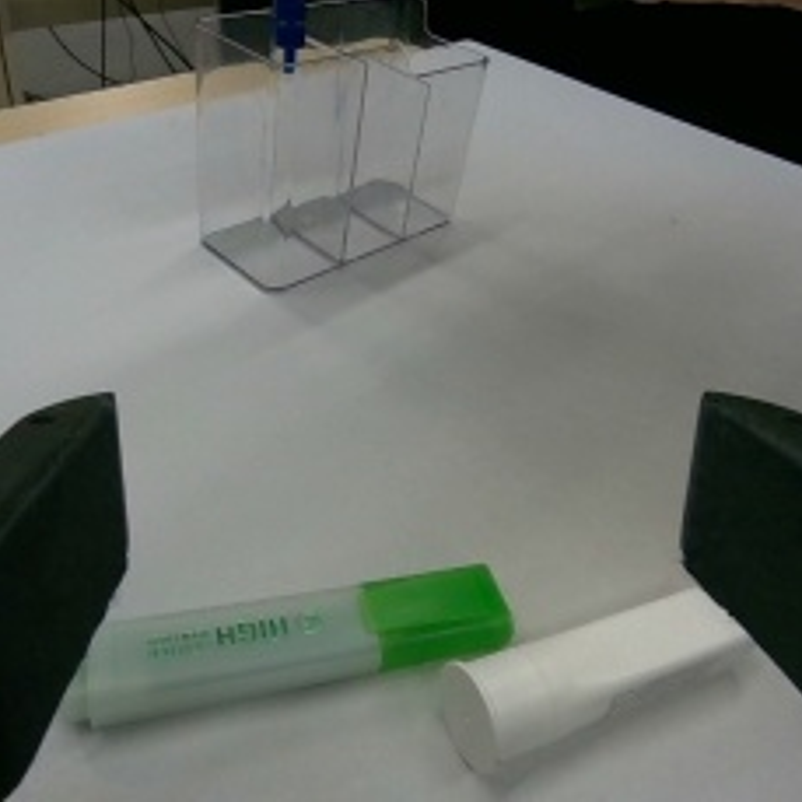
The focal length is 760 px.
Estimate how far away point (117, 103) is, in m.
0.54
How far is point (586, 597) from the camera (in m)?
0.23
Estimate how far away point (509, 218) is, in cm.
42.3
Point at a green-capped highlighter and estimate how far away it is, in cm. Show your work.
Position in the image: (169, 663)
Opposite edges: (278, 600), (293, 683)
Size in pixels = √((293 − 278)² + (683 − 600)²) = 84 px
True size ≈ 2.2 cm
Depth = focal length × true size ÷ size in pixels = 760 × 2.2 ÷ 84 = 19.9 cm
